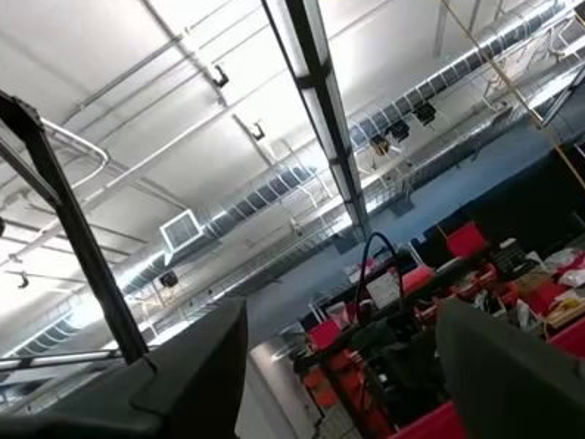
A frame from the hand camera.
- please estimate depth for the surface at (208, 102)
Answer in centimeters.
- 325.8 cm
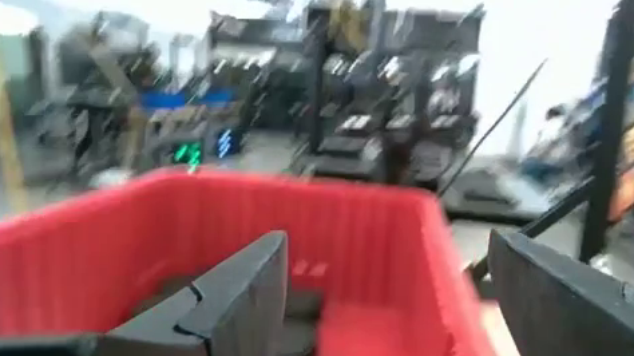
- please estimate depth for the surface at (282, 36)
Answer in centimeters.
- 568.8 cm
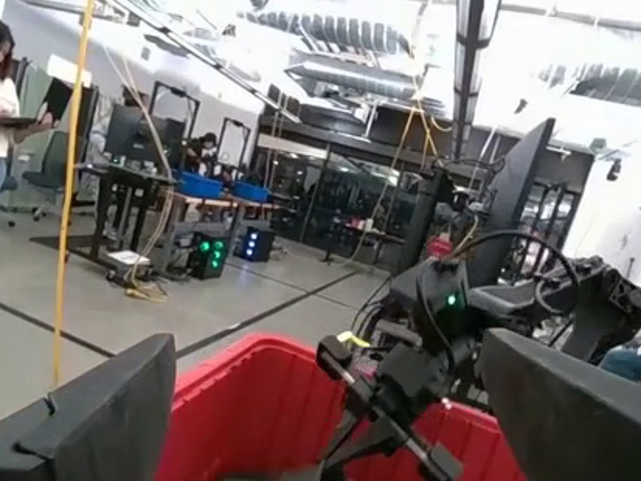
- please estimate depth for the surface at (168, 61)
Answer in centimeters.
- 529.1 cm
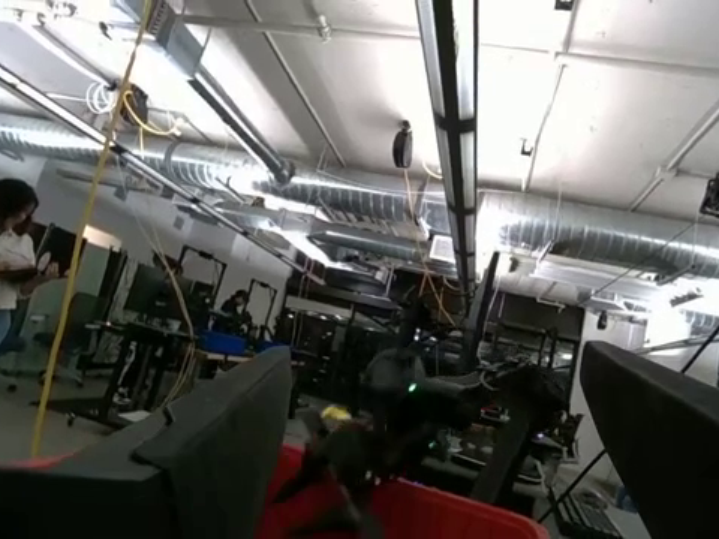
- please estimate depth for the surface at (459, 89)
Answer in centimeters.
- 197.9 cm
